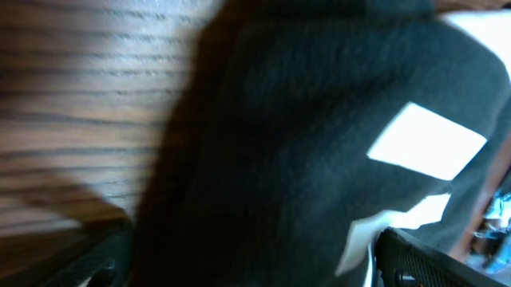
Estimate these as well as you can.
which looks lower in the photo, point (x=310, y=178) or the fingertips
The fingertips are lower in the photo.
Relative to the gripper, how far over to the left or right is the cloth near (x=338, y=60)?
Just about 22 mm to the right.
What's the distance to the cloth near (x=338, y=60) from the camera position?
The camera is 65 mm from the cloth near (x=338, y=60).
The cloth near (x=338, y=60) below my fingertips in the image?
No.
